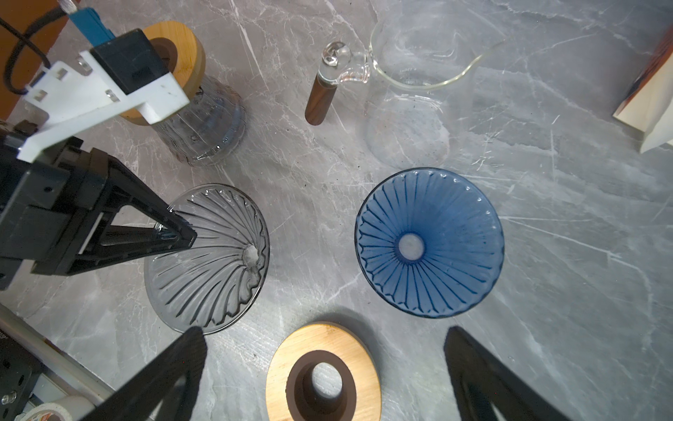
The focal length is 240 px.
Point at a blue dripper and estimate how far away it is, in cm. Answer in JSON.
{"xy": [429, 244], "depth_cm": 21.5}
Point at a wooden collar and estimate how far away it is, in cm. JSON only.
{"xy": [191, 58], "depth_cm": 20.9}
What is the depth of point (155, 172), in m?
0.327
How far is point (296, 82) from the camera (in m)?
0.316
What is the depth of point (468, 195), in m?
0.165
